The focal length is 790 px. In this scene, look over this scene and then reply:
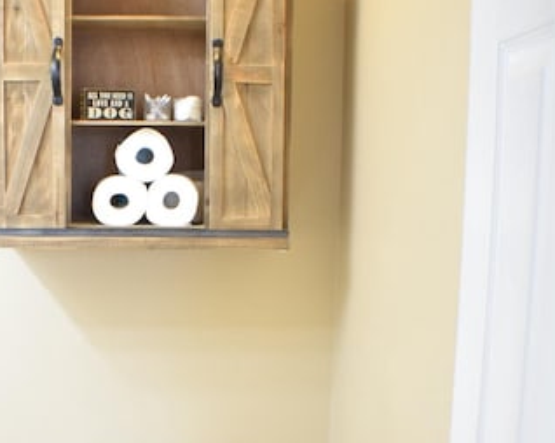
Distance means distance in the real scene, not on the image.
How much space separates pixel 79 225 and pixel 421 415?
37.4 inches

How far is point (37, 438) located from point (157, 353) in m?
0.43

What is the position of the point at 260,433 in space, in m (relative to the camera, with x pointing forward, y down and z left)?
(2.24, 0.61, 0.05)

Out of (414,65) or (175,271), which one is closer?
(414,65)

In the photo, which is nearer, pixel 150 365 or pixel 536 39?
pixel 536 39

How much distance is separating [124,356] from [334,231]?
0.69m

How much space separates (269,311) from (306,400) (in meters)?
0.28

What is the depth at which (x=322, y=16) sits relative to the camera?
2239 mm

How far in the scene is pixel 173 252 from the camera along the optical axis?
7.22 ft

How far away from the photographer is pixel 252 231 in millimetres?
1934

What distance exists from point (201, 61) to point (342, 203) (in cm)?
55

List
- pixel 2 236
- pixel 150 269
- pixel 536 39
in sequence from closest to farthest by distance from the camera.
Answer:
pixel 536 39
pixel 2 236
pixel 150 269

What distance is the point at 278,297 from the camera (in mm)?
2245

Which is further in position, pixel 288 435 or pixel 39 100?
pixel 288 435

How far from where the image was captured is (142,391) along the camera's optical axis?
220cm

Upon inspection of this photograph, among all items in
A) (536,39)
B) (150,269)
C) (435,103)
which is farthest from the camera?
(150,269)

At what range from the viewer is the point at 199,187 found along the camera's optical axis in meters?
2.06

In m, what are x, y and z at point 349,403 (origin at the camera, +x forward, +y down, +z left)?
(2.03, 0.47, -0.18)

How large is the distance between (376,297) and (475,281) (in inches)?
36.6

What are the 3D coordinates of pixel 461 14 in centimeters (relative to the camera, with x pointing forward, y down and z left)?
(137, -33, -29)

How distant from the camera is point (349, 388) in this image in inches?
80.2

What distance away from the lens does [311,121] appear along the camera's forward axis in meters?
2.24

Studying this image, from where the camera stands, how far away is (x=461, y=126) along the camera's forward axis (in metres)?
1.34
